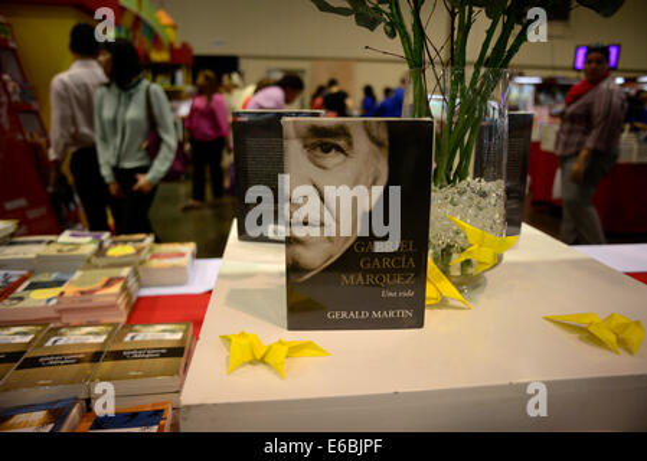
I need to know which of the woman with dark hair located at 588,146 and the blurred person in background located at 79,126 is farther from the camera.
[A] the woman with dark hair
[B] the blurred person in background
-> [A] the woman with dark hair
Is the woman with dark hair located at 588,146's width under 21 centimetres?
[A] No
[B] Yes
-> [A] No
